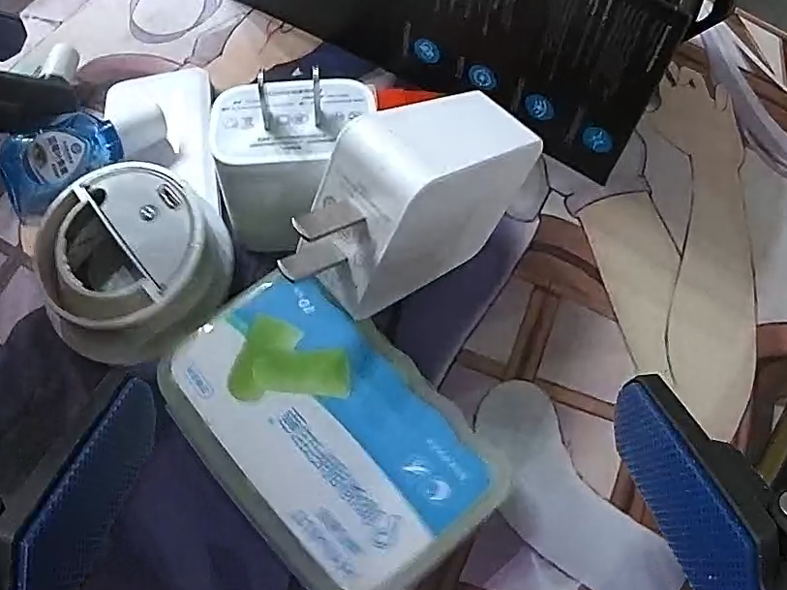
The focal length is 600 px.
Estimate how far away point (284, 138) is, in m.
0.141
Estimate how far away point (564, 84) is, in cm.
16.9
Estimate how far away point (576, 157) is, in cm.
18.7
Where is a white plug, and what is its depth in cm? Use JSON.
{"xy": [272, 132], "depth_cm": 14.1}
